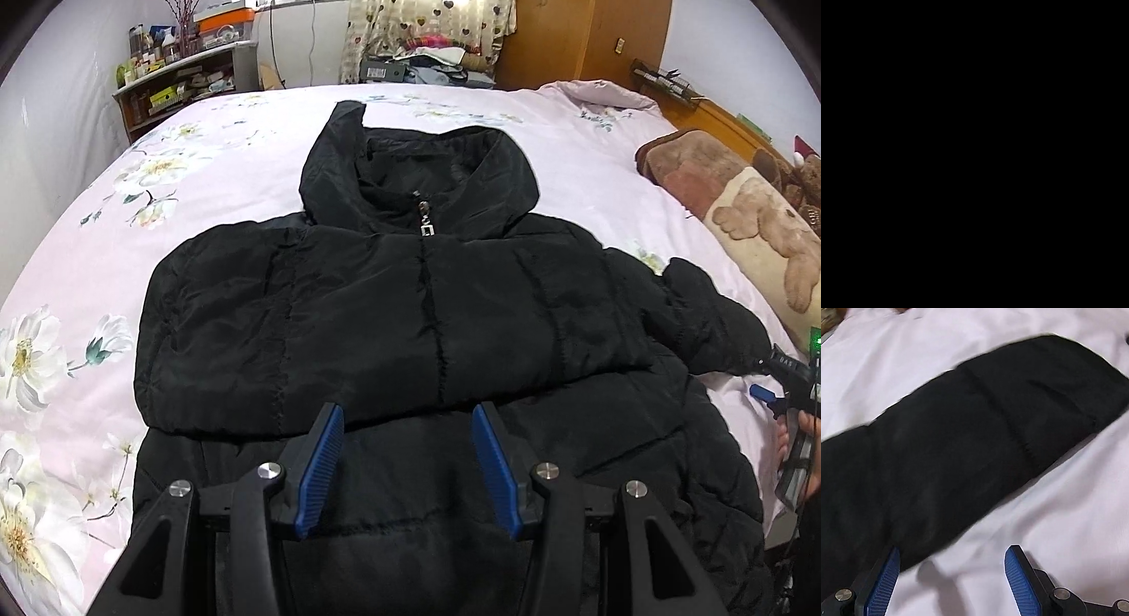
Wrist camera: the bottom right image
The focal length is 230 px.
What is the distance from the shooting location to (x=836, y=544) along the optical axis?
120 mm

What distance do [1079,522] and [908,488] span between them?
10.1cm

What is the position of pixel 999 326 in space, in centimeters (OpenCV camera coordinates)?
(3.1, -15.6, 22.5)

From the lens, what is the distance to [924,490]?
0.429 feet

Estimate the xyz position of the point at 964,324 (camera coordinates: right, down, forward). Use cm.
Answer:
(-0.9, -17.9, 25.2)

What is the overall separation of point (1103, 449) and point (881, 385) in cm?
24.7

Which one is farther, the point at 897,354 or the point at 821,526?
the point at 897,354

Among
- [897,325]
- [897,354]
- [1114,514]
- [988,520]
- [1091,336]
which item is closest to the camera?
[1114,514]

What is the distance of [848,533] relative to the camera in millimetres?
124

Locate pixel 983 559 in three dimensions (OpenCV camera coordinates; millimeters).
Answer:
(6, 52, 113)

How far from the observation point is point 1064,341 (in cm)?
18.1

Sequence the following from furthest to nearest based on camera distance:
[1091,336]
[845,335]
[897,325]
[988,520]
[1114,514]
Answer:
[845,335] → [897,325] → [1091,336] → [988,520] → [1114,514]

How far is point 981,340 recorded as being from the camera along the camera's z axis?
22.2cm

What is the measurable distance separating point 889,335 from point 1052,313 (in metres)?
0.277

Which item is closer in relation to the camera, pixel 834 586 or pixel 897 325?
pixel 834 586

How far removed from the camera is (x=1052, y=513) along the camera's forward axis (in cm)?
11.4

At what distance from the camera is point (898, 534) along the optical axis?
12.3 cm

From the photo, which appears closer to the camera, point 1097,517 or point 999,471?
point 1097,517

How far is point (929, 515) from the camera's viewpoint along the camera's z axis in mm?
125

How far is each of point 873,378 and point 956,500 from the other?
0.241m

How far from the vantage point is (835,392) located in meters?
0.323

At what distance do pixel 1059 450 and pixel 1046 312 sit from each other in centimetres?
20.0

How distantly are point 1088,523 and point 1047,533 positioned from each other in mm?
23
